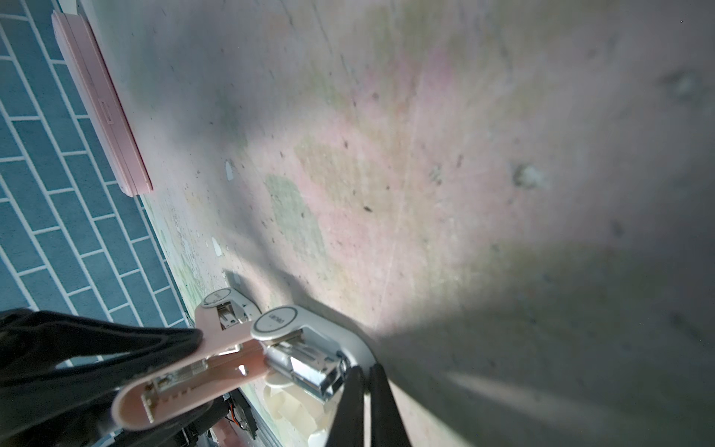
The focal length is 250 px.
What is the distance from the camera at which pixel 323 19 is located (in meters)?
0.07

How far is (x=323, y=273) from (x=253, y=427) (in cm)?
40.9

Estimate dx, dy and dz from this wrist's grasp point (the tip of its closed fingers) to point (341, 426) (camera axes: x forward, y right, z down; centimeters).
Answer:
(-2.9, -0.5, -0.3)

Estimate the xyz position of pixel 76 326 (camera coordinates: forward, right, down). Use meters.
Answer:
(0.101, -0.115, 0.035)

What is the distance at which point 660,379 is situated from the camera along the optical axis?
0.04 m

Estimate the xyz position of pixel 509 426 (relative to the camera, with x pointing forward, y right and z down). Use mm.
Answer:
(66, 39, 48)

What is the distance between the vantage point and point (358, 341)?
0.331 ft

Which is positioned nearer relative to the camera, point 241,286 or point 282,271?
point 282,271

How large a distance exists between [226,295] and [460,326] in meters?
0.20

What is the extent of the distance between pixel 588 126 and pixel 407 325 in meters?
0.06

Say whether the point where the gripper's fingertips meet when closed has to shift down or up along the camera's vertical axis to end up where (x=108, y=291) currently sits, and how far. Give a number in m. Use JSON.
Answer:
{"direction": "down", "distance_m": 0.070}

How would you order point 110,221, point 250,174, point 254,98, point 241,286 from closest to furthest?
point 254,98
point 250,174
point 241,286
point 110,221

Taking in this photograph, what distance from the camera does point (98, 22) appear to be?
0.847ft

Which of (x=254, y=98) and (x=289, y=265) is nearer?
(x=254, y=98)

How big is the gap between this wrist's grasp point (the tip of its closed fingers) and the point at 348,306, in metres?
0.03

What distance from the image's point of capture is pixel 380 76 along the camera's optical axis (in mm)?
60

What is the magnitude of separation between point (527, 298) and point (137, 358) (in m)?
0.13

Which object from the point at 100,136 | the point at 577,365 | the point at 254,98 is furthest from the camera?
the point at 100,136

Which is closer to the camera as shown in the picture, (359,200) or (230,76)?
(359,200)

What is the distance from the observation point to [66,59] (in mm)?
308

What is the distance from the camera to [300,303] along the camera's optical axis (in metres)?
0.13

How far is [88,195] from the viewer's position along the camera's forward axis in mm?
525

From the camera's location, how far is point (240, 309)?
0.19 meters

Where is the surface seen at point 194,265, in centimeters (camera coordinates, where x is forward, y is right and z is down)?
(33.2, -22.4, 3.9)

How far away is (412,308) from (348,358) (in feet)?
0.12

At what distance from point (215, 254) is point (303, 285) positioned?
6.04 inches

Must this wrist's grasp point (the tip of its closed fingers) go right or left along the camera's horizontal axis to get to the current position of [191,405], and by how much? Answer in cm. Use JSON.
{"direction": "left", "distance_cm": 7.1}
